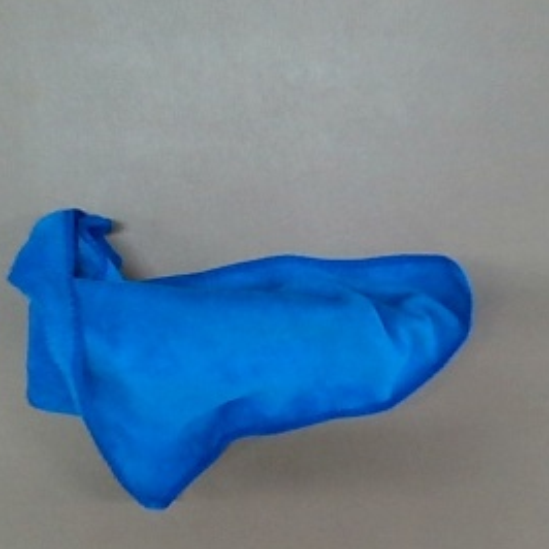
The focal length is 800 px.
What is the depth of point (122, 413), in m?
0.445
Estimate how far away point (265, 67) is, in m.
0.435
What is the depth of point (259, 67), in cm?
43.5
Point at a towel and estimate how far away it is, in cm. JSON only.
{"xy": [176, 368], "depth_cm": 44.0}
